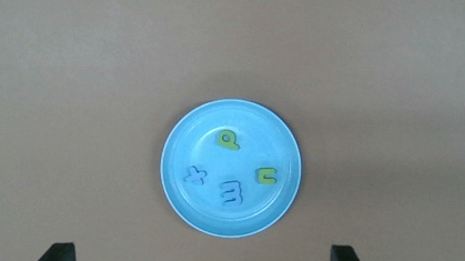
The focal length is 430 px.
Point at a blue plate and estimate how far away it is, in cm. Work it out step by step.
Pixel: (230, 168)
Opposite edges: (161, 168), (300, 168)
Apparent size = 300 - 161 = 139 px
True size ~ 19.9 cm
Depth = focal length * true size / apparent size = 430 * 19.9 / 139 = 61.6 cm
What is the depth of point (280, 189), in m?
0.63
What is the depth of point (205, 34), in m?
0.62
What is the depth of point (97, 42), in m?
0.62
